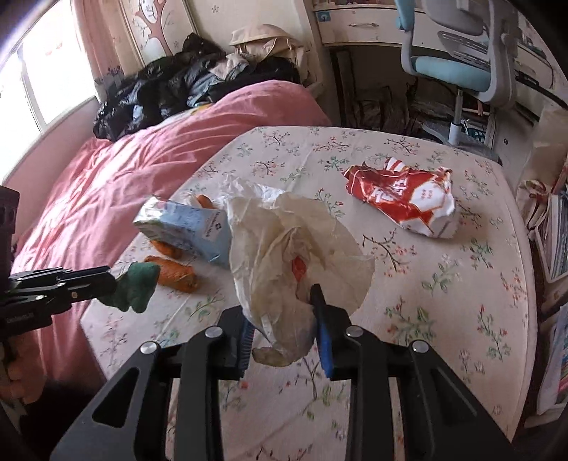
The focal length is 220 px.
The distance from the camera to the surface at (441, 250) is 16.2 centimetres.
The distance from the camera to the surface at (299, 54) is 67.7 centimetres.
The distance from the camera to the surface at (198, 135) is 39.3 centimetres.
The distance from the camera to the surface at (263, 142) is 36.7 centimetres.
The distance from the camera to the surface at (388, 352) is 6.9 centimetres.
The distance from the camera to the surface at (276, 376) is 13.3 centimetres.
